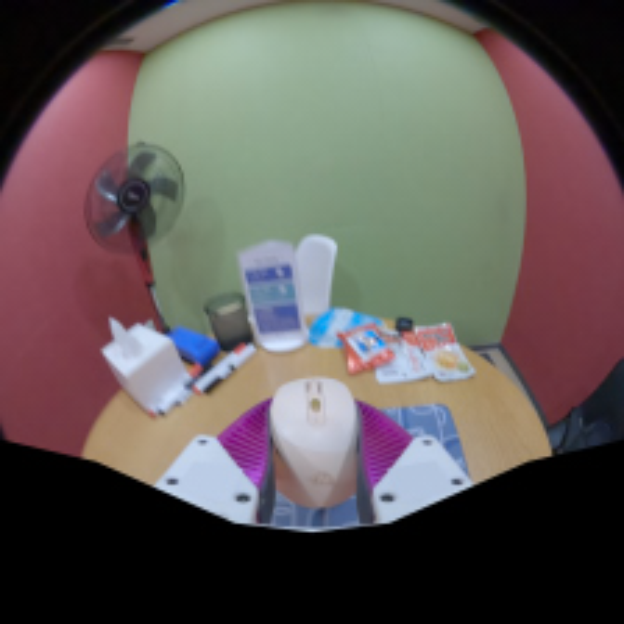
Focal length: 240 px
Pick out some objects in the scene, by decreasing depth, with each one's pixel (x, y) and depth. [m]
- black electric fan: [135, 199], 0.619 m
- blue plastic packet: [324, 330], 0.527 m
- dark glass cup: [227, 313], 0.449 m
- orange snack packet: [366, 346], 0.425 m
- white food packet: [410, 363], 0.403 m
- white food packet: [449, 363], 0.390 m
- white plastic stand: [146, 363], 0.323 m
- blue mouse pad: [427, 419], 0.298 m
- white plastic stand: [424, 474], 0.069 m
- white plastic stand: [204, 477], 0.068 m

